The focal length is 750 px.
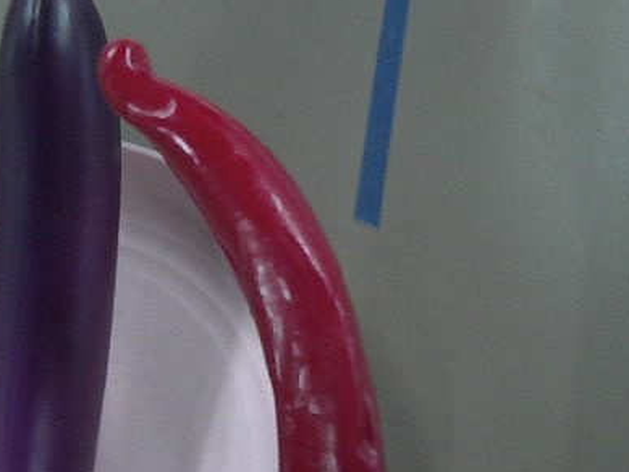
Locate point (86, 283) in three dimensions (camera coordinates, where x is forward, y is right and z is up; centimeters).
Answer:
(21.8, -6.7, -1.4)

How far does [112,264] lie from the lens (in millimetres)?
226

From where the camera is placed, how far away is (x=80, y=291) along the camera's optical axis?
0.22 m

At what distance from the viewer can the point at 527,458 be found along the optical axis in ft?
0.83

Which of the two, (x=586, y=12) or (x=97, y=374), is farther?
(x=586, y=12)

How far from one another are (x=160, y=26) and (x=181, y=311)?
11.7cm

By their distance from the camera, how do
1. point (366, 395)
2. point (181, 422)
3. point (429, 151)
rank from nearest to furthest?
point (366, 395) < point (181, 422) < point (429, 151)

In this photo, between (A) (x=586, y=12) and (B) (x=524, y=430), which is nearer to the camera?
(B) (x=524, y=430)

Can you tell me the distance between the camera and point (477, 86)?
11.25 inches

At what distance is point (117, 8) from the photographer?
0.30 m

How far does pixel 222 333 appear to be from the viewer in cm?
25.6

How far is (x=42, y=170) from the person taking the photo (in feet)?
0.69

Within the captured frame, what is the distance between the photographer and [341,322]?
0.437ft

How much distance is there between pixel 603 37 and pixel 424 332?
0.13 metres

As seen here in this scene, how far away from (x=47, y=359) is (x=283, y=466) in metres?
0.11

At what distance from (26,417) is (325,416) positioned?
0.399ft

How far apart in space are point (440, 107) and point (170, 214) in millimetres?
109

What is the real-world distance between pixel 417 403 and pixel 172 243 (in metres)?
0.10

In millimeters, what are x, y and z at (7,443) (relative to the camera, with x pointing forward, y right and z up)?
(213, -88, -60)

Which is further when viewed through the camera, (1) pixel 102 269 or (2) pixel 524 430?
(2) pixel 524 430

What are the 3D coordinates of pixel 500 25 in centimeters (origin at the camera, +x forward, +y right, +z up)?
(29.1, 7.1, 8.1)

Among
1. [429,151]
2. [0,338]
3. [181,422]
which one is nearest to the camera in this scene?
[0,338]

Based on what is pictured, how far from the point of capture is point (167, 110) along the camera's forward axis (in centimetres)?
15.2
